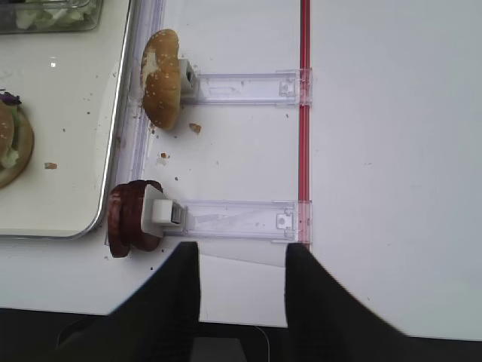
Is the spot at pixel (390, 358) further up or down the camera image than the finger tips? down
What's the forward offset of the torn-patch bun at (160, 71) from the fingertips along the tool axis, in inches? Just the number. 8.6
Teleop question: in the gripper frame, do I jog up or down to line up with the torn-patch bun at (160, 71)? up
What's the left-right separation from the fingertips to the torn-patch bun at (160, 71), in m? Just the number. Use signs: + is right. -0.068
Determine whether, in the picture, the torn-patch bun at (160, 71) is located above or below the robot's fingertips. above
